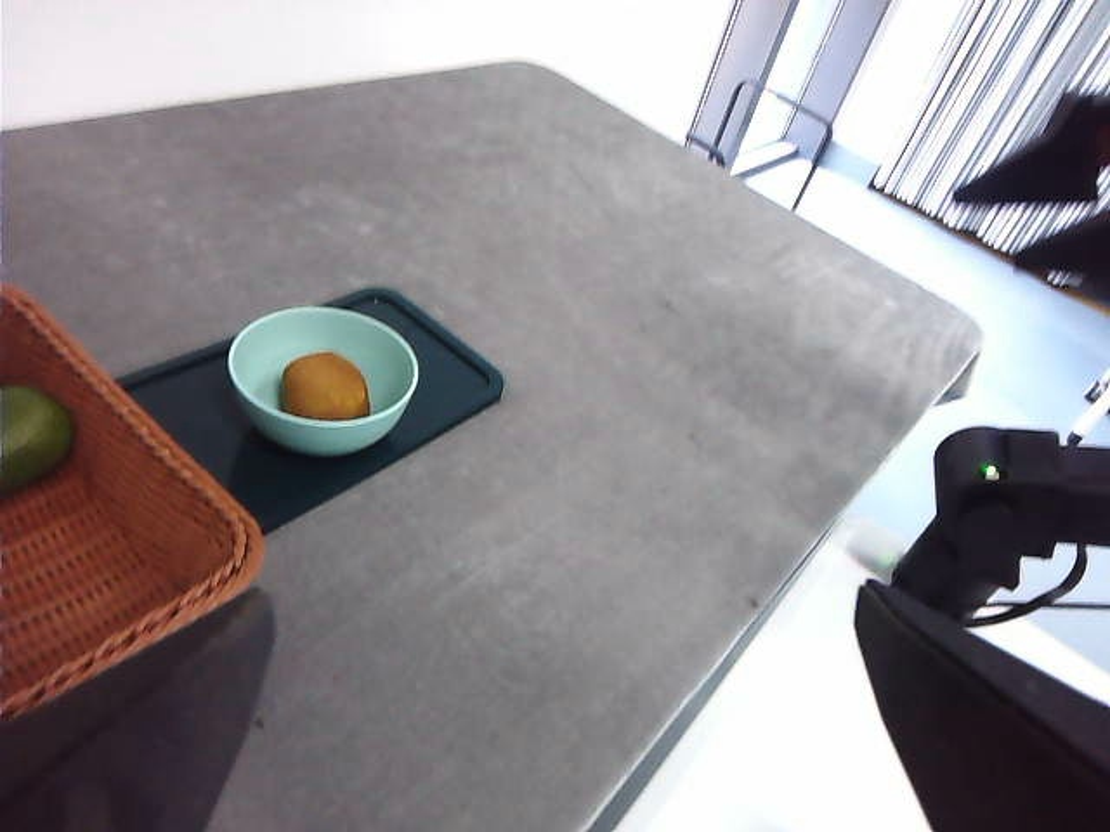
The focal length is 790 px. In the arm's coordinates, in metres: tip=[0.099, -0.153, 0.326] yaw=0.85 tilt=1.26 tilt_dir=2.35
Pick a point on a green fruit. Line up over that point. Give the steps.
Green fruit: pixel (37, 429)
Spot straight below the gripper: below the picture
Error right in the picture ≈ -0.246 m
Error up in the picture ≈ 0.257 m
Picture right, in the arm's axes = (cos(yaw), sin(yaw)) = (cos(0.85), sin(0.85)) = (0.660, 0.751)
Picture up, in the arm's axes = (-sin(yaw), cos(yaw)) = (-0.751, 0.660)
Move = error right × picture right + error up × picture up = -0.246 × (0.660, 0.751) + 0.257 × (-0.751, 0.660) = (-0.355, -0.015) m
New position = tip + move = (0.099, -0.153) + (-0.355, -0.015) = (-0.256, -0.168) m
Length of the move = √((-0.355)² + (-0.015)²) = 0.355 m
Lined up before moving (within 0.02 m)? 0.355 ≥ 0.02, so no
